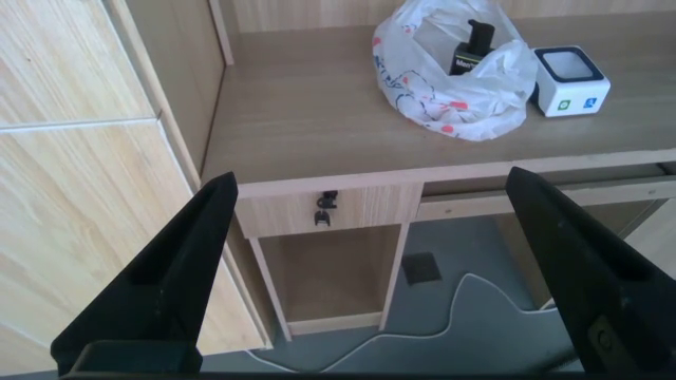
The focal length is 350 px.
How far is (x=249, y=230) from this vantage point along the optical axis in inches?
22.32

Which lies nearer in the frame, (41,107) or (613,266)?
(613,266)

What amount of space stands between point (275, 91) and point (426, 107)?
10.42 inches

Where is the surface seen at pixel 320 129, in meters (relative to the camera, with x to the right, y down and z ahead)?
(-0.027, -0.115, 0.539)

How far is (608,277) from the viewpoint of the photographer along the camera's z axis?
0.08 meters

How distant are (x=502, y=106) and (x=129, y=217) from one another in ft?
1.83

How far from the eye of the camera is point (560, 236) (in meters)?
0.10

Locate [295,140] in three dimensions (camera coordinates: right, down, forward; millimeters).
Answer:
(-64, -94, 521)

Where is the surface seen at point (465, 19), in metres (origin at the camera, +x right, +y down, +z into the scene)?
(0.237, -0.343, 0.634)

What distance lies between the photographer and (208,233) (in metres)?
0.11

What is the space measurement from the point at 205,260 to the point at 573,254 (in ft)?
0.34

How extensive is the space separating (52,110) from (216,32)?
13.31 inches

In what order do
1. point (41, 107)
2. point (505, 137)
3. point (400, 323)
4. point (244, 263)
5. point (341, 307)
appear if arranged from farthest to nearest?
point (400, 323) > point (341, 307) > point (244, 263) > point (505, 137) > point (41, 107)

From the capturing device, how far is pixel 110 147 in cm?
40.3

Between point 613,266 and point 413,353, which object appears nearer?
point 613,266

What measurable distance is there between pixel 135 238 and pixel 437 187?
0.49 metres

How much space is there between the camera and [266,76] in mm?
631

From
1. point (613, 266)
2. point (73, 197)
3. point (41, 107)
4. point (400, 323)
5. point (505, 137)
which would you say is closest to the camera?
point (613, 266)

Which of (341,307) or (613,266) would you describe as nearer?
(613,266)

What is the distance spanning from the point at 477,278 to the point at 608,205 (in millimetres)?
481

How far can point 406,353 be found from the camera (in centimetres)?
100.9

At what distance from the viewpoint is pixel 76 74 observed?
1.099 feet

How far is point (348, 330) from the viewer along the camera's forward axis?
1047mm
